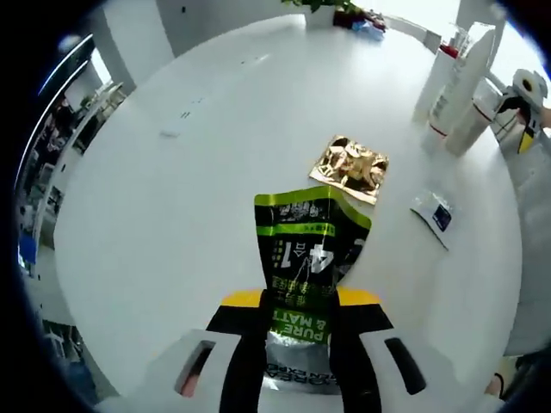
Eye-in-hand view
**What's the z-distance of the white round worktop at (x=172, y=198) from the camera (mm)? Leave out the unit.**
161

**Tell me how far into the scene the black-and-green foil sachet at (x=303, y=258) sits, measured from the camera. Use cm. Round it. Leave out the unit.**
11

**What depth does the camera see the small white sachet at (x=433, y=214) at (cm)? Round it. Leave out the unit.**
14

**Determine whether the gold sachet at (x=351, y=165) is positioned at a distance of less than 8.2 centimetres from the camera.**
no

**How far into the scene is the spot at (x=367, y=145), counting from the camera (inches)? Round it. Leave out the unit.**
7

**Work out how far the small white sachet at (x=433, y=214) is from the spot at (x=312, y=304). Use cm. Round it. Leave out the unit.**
14

